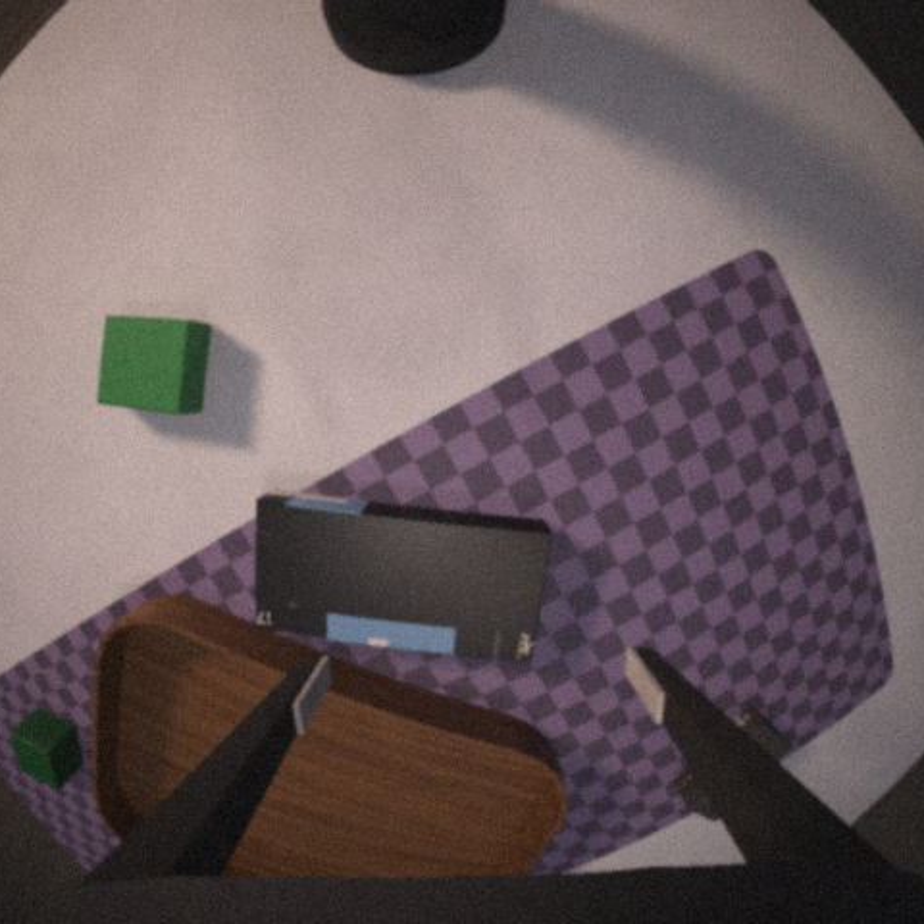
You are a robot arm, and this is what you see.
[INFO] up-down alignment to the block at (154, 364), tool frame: 9 cm up
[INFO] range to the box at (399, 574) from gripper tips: 10 cm
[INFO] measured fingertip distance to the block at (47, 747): 30 cm
